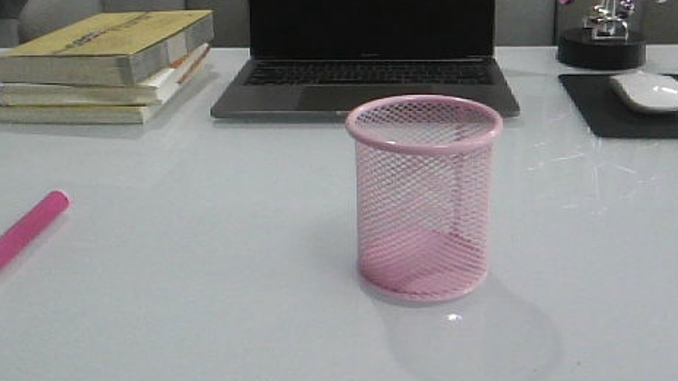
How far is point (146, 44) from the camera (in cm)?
71.3
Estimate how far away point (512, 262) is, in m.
0.455
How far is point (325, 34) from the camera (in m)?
0.880
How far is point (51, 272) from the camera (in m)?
0.447
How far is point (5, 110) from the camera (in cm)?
69.5
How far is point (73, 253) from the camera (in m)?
0.471
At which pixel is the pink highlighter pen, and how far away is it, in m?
(54, 205), 0.505 m
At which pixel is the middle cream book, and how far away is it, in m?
(158, 86), 0.704 m
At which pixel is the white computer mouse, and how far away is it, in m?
(650, 92), 0.694 m
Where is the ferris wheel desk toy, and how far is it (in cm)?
(605, 41), 85.7 cm
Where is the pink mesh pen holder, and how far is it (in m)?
(424, 162), 0.380 m
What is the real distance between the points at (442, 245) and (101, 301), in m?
0.200
